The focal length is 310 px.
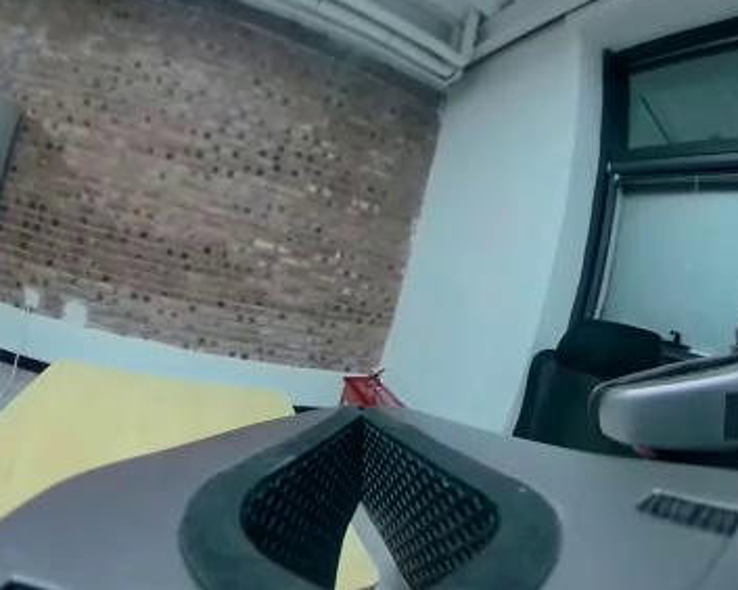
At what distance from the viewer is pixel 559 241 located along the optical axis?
1.204 m

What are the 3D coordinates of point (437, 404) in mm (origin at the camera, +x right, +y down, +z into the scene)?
(373, 599, 1681)

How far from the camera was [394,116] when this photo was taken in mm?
1929

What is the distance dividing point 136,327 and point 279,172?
1230 mm

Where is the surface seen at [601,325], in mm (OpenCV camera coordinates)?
(744, 116, 901)

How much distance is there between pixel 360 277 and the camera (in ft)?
6.820

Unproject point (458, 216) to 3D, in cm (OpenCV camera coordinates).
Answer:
(53.7, -45.7, 179.3)

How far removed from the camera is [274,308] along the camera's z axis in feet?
6.173

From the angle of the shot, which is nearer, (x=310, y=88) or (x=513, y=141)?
(x=513, y=141)

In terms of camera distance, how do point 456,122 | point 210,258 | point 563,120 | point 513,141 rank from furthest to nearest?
point 456,122 → point 210,258 → point 513,141 → point 563,120

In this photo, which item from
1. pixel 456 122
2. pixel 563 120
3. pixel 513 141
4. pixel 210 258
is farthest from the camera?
pixel 456 122

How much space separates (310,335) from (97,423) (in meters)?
1.568

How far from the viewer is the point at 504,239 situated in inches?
57.53

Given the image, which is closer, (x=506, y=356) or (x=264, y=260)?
(x=506, y=356)

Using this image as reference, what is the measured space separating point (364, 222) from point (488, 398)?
4.150 ft

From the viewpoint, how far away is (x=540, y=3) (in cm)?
115.0

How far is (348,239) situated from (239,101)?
3.526 feet

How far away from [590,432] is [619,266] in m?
0.839

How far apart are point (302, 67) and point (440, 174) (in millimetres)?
1143

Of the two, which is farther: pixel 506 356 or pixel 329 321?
pixel 329 321

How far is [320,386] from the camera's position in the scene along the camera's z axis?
212.1cm

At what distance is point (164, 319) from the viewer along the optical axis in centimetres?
161.2

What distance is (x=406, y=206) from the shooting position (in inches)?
83.15
